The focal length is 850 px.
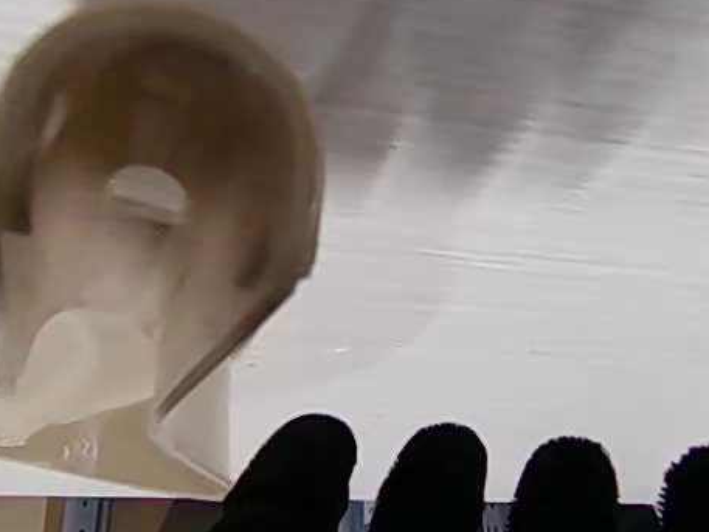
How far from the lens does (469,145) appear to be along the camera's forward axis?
17.9 cm

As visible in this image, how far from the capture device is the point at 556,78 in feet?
0.52

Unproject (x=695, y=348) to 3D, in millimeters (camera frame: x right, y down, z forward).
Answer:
(124, 30, 298)

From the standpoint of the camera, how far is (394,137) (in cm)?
17.7

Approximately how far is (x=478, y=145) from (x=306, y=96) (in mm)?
39

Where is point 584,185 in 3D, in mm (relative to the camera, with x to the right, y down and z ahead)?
(53, -19, 193)

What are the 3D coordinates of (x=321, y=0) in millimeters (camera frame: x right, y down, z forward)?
(-5, -43, 140)

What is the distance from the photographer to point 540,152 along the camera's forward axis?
181mm

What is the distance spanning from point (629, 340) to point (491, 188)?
12.4cm

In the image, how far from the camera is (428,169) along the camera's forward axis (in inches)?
7.44

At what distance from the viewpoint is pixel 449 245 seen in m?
0.23

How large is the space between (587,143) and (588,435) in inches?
10.95

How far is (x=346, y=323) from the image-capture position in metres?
0.28

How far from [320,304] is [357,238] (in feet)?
0.16

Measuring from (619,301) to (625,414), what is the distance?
0.14m

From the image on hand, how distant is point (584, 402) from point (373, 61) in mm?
253

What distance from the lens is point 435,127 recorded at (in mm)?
173

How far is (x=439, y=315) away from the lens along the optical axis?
27.1 cm
